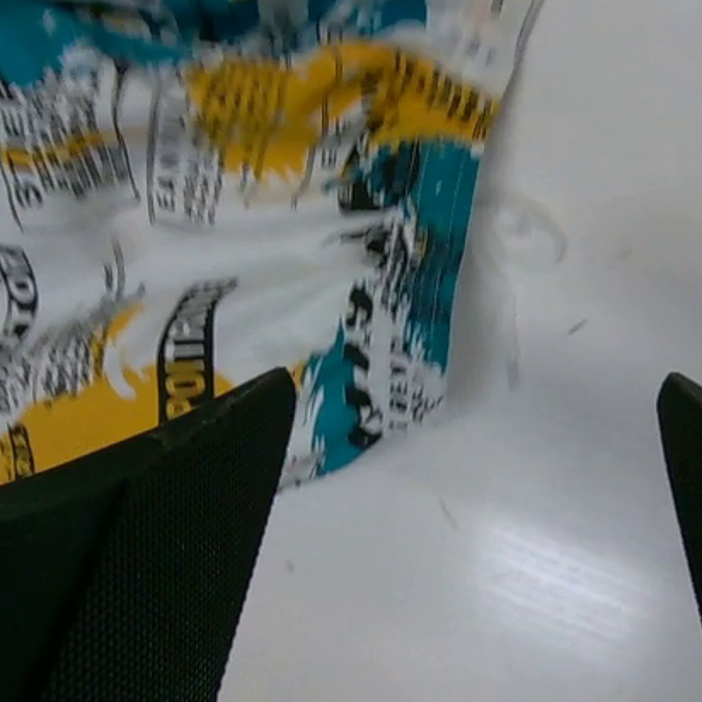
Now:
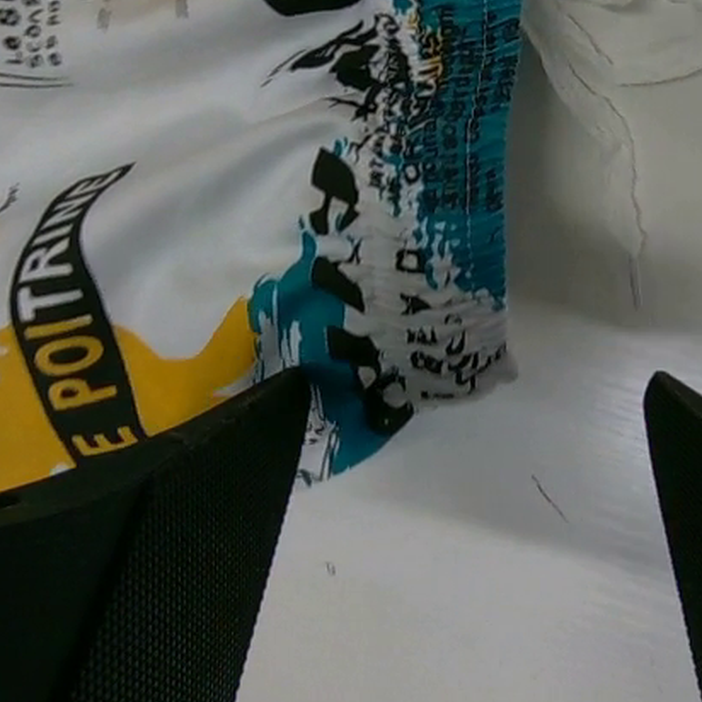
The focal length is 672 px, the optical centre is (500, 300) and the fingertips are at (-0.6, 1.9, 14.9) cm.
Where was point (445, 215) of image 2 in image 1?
[420, 323]
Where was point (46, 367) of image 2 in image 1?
[172, 390]
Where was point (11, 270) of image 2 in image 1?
[159, 332]
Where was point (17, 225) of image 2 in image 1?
[160, 307]
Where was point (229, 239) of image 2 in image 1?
[298, 324]
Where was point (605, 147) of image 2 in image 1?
[500, 297]
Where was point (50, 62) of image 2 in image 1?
[208, 222]
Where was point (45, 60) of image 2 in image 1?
[205, 221]
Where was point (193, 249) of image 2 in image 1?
[277, 328]
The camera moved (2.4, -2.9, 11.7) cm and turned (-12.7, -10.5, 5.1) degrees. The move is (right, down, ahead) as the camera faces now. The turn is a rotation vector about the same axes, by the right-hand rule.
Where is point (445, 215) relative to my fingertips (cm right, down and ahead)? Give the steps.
Match in image 1: (420, 323)
Lens distortion: small
With the camera's turn undone = (420, 323) rotated by (12.7, 10.5, -5.1) degrees = (539, 174)
Parallax in x = 539 - 445 = 94 px
Pixels from centre = 539 - 500 = 39 px
Depth = (focal length × move right - pixels from centre × move ahead) / parallax = (672 × 2.4 - 39 × 11.7) / 94 = (1612.8 - 456.3) / 94 = 1156.5 / 94 = 12.3 cm
Right of the camera = (x - centre x) × depth / focal length = (445 - 500) × 12.3 / 672 = -1.0 cm
Down from the camera = (y - centre y) × depth / focal length = (215 - 300) × 12.3 / 672 = -1.6 cm
From the fingertips = (right, down, depth) - fingertips = (-1.0, -1.6, 12.3) - (-0.6, 1.9, 14.9) = (-0.4, -3.5, -2.6) cm
Would closing now pinch that exact spot? no
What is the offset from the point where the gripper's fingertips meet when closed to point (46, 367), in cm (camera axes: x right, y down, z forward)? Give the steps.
Match in image 1: (172, 390)
Lens distortion: small
With the camera's turn undone = (172, 390) rotated by (12.7, 10.5, -5.1) degrees = (318, 261)
Parallax in x = 318 - 46 = 272 px
Pixels from centre = 318 - 500 = -182 px
Depth = (focal length × move right - pixels from centre × move ahead) / parallax = (672 × 2.4 - (-182) × 11.7) / 272 = (1612.8 - (-2129.4)) / 272 = 3742.2 / 272 = 13.8 cm
Right of the camera ≈ -9.5 cm
Down from the camera ≈ 1.4 cm
From the fingertips = (right, down, depth) - fingertips = (-9.5, 1.4, 13.8) - (-0.6, 1.9, 14.9) = (-8.9, -0.5, -1.1) cm
Would closing now pinch that exact spot? no
